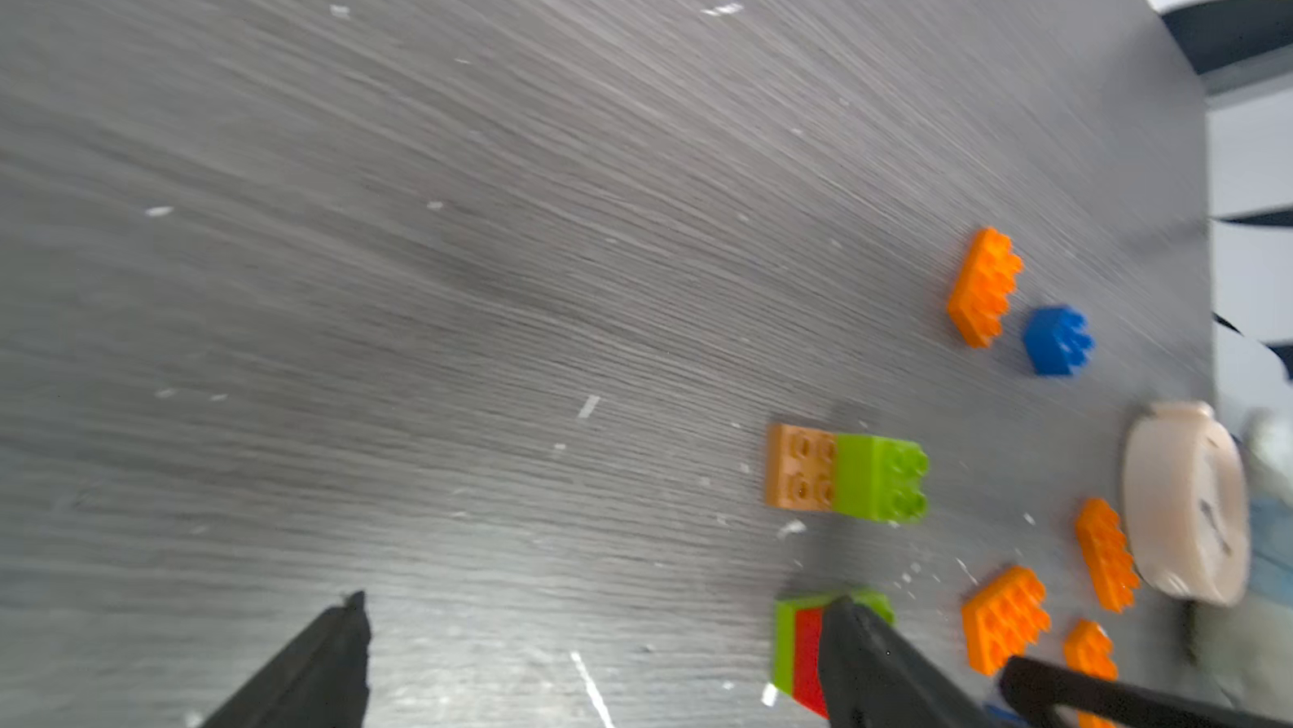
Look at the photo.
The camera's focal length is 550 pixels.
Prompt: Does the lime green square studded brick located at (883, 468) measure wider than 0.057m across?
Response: no

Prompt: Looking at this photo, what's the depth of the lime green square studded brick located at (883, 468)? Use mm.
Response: Around 223mm.

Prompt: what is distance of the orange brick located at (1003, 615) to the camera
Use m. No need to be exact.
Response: It's roughly 0.29m from the lens.

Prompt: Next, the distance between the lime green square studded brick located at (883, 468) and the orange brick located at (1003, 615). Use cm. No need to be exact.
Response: Straight line: 15cm.

